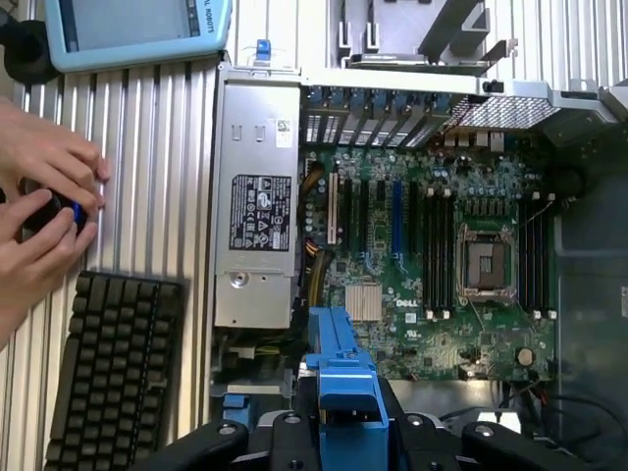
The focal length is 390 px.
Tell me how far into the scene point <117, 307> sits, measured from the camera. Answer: 45.5cm
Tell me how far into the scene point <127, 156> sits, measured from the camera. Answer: 49.7cm
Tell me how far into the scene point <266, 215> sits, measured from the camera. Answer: 33.0cm
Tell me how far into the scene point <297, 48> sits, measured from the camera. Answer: 50.5cm
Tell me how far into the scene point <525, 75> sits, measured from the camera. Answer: 52.2cm
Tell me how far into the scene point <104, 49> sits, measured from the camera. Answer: 47.6cm
